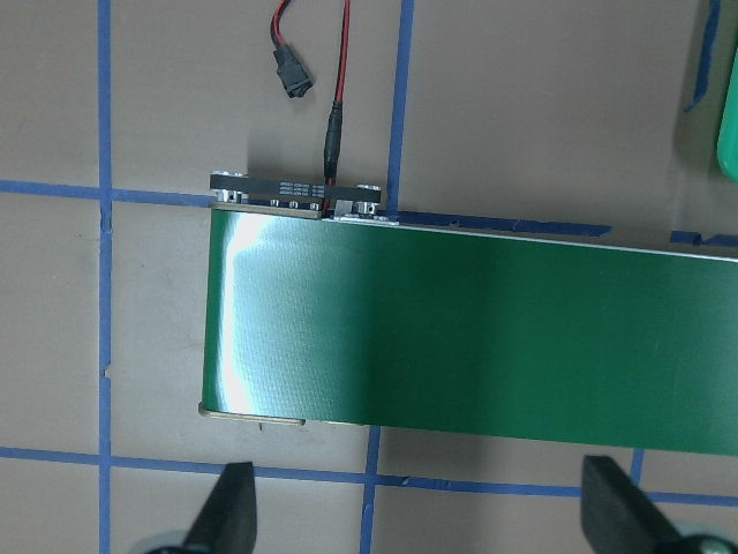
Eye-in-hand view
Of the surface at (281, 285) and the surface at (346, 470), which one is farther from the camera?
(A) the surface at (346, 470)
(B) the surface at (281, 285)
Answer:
A
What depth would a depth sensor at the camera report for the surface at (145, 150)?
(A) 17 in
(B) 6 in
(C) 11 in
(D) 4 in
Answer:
A
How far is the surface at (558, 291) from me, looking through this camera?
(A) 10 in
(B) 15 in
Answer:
B
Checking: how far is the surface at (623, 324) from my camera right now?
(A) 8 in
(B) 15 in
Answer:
B
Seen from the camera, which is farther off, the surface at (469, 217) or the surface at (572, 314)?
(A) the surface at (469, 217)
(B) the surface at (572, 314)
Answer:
A
